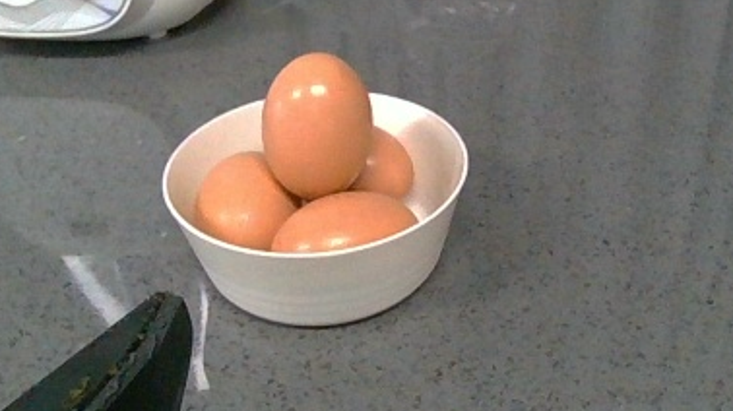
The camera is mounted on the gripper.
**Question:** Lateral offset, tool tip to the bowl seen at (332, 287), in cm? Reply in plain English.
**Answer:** The lateral move that lines the hand up with the bowl seen at (332, 287) is 3.9 cm to the left.

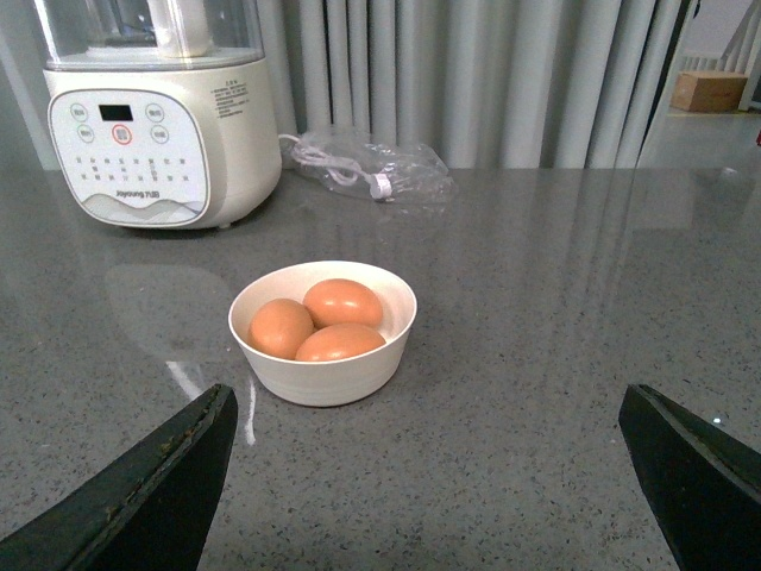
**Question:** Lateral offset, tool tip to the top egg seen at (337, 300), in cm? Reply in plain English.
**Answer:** The lateral move that lines the hand up with the top egg seen at (337, 300) is 3.8 cm to the left.

